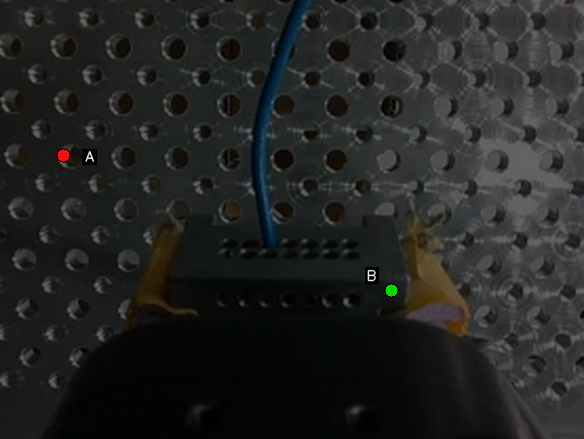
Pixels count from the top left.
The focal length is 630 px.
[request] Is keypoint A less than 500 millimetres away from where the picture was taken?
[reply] Yes.
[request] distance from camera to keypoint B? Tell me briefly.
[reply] Roughly 113 millimetres.
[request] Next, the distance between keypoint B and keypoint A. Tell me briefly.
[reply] 170 millimetres
